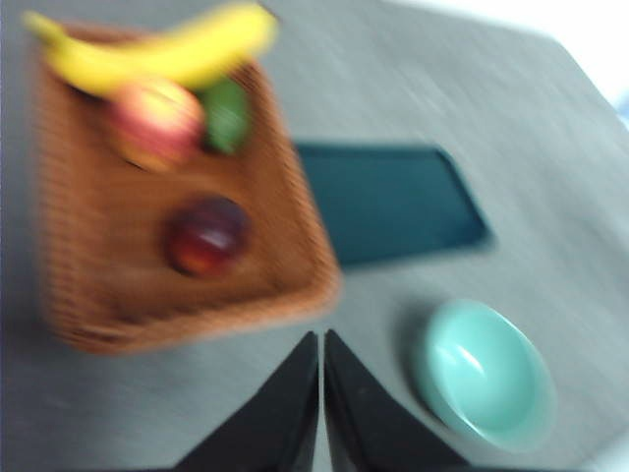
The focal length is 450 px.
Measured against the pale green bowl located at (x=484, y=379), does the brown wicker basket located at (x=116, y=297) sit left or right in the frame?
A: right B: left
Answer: B
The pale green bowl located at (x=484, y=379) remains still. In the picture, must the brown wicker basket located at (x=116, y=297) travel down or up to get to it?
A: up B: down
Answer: B
